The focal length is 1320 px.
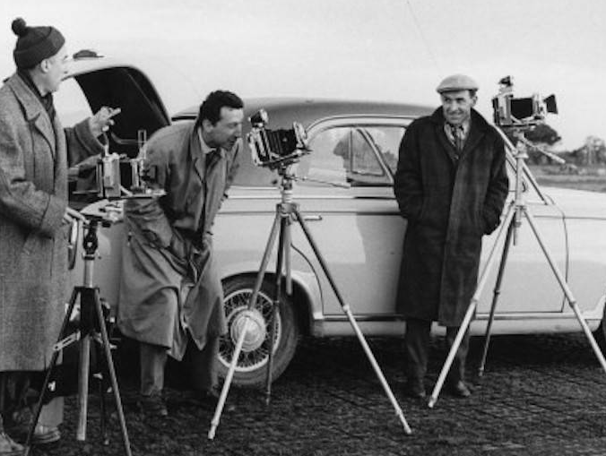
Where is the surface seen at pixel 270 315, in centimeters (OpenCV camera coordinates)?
(-20, 54, 820)

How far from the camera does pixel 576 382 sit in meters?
8.89

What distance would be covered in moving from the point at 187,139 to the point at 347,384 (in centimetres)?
213

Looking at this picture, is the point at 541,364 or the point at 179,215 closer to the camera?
the point at 179,215

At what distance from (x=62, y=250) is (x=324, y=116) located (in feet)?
8.63

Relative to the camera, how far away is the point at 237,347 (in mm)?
7223

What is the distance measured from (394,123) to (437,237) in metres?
0.98

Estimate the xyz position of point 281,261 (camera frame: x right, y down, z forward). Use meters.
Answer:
(-0.13, 0.19, 7.56)

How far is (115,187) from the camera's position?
620cm

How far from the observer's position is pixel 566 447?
6942 mm

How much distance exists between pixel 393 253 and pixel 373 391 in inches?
35.2

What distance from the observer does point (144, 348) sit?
291 inches

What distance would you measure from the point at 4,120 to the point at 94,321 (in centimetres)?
105

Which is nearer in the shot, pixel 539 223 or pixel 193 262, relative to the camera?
pixel 193 262

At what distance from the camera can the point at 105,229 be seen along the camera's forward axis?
7.79m

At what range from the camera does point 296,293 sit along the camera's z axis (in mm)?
8348

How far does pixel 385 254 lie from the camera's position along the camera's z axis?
853cm

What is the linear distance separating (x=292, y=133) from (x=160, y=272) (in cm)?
107

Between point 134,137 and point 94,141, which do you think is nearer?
point 94,141

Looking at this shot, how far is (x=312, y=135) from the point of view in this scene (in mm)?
8543

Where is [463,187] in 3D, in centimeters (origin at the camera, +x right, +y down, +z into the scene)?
(100, -25, 824)
